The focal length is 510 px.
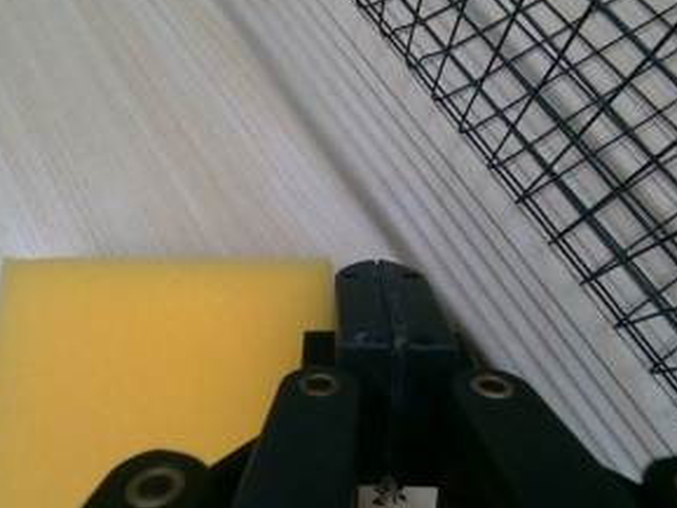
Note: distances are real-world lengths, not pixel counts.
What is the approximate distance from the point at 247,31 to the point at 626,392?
14.8 cm

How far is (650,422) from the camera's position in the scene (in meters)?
0.125

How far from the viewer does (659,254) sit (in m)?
0.138

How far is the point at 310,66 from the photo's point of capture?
15.5 cm

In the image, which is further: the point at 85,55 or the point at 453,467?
the point at 85,55

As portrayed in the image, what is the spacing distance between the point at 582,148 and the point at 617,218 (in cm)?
2.2

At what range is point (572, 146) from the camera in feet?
0.485

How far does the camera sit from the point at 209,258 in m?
0.135

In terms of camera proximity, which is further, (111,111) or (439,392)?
(111,111)

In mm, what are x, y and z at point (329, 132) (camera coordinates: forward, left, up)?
(148, 3, 35)

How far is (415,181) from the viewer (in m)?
0.144

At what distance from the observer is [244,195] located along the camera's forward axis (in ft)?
0.464

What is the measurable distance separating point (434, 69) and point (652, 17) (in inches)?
2.81

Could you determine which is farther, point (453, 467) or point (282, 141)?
point (282, 141)

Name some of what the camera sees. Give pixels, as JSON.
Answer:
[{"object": "sponge", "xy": [146, 380]}]

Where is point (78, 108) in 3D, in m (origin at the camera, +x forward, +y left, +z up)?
(0.149, 0.077, 0.043)

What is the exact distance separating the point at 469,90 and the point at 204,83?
7.9 centimetres

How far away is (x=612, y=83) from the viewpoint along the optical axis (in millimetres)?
155
